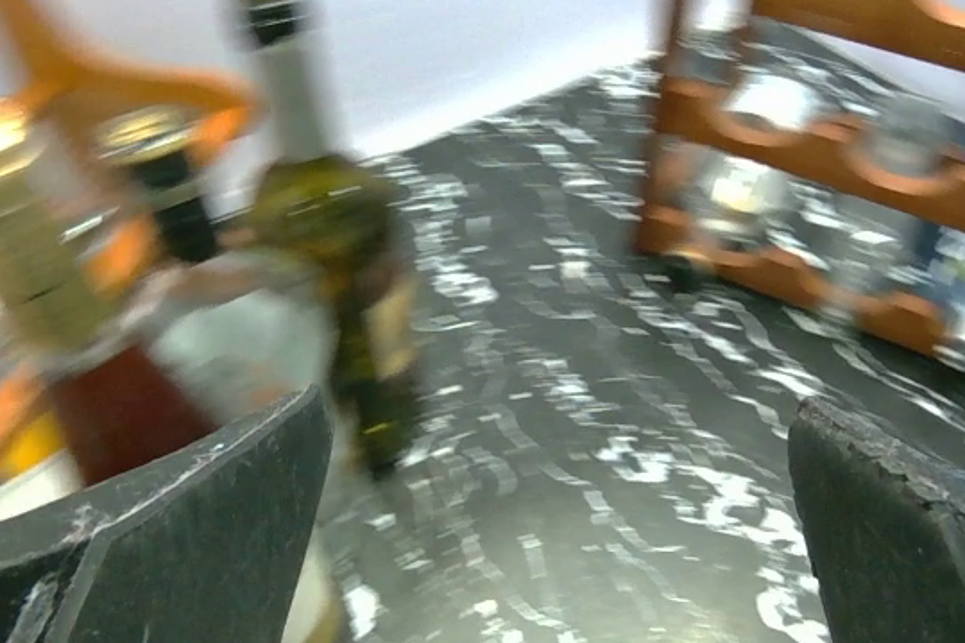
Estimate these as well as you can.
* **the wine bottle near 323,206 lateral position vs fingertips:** left: 11 cm
